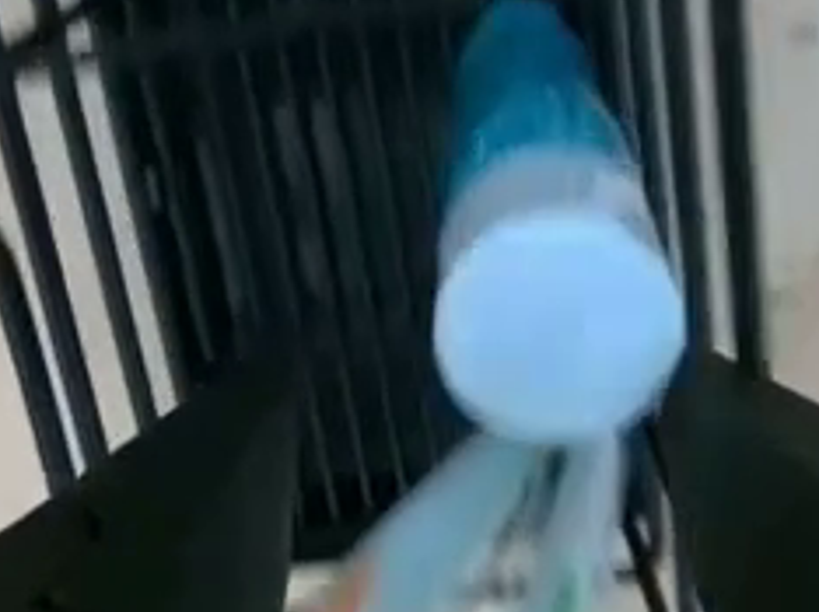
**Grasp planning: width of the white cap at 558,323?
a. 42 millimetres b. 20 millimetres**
b

